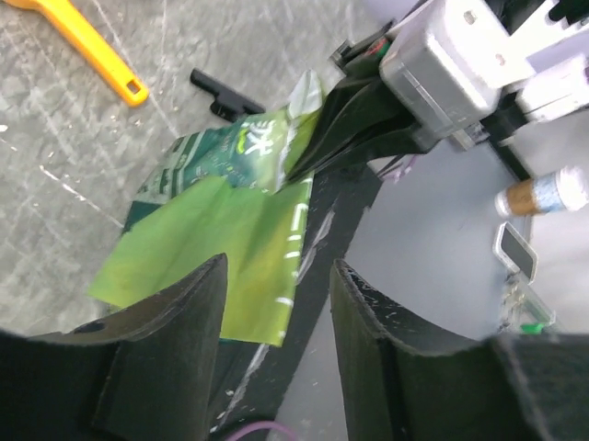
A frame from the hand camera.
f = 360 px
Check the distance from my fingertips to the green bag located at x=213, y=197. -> ~5.5 inches
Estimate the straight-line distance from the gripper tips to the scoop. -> ~13.4 inches
